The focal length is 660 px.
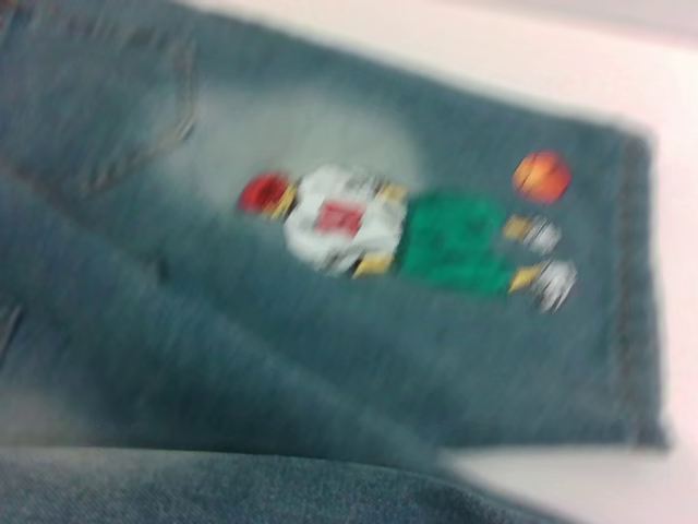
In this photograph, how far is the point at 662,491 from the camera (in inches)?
10.31

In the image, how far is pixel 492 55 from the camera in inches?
15.31

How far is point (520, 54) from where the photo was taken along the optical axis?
0.391 m

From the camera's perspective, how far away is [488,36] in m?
0.397

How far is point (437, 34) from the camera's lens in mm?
395

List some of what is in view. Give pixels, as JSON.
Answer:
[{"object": "hem", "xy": [638, 296]}, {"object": "orange ball", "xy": [542, 176]}]

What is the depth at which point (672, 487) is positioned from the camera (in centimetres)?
26.3

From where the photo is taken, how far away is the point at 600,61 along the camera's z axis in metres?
0.397

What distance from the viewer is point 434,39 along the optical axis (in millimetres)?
393
